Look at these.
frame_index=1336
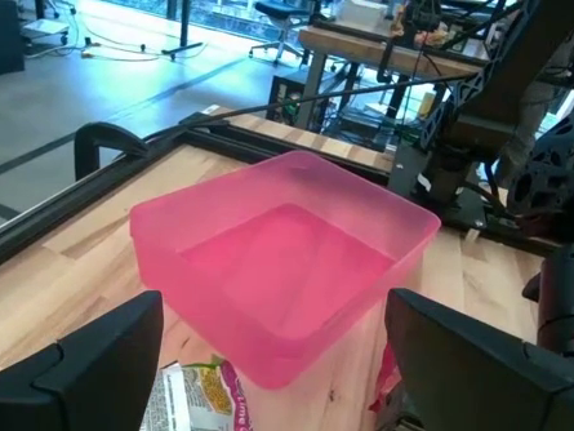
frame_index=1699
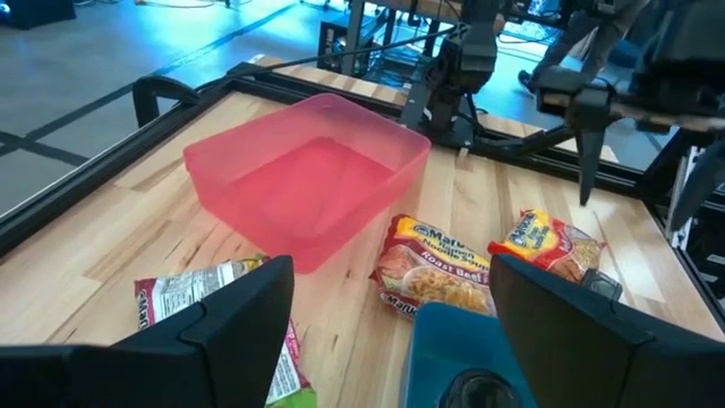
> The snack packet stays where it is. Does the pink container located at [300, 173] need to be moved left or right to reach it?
Right
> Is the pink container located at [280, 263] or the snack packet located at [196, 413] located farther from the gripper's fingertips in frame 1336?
The pink container
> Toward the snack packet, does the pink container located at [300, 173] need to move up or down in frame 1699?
Down
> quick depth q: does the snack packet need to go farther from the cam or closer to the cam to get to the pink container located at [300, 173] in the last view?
Farther
